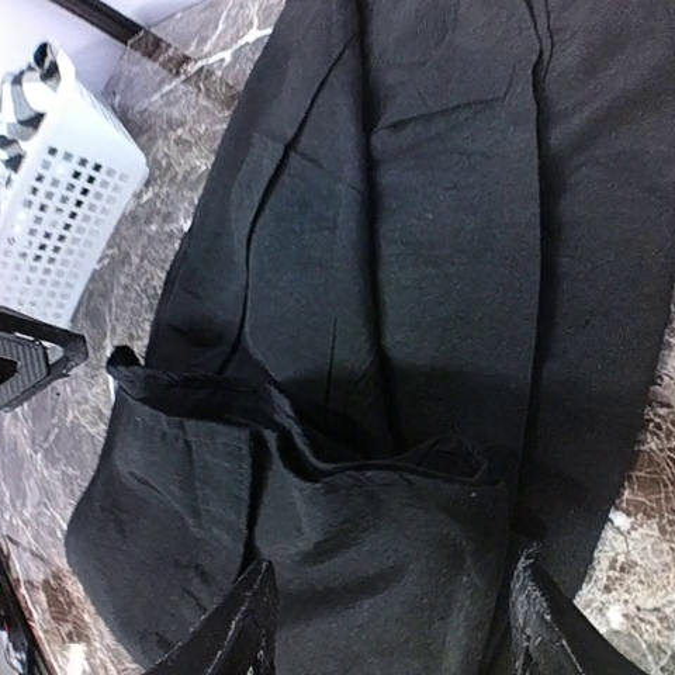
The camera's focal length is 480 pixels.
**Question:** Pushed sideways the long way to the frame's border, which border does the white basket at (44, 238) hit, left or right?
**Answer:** right

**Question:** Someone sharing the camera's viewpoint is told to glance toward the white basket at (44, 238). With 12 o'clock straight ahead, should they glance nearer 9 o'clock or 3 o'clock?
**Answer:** 9 o'clock

